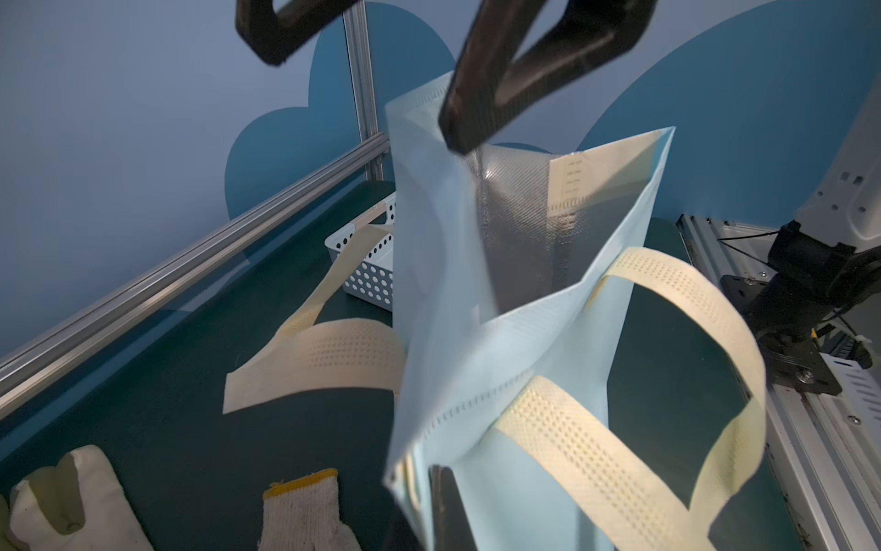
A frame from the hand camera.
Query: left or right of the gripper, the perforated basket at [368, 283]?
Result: Left for the perforated basket at [368, 283].
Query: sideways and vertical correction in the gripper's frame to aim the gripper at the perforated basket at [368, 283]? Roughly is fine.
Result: Go 0.09 metres left and 0.09 metres down.
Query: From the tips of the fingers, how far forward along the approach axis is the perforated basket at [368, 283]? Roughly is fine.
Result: Around 0.32 metres to go.
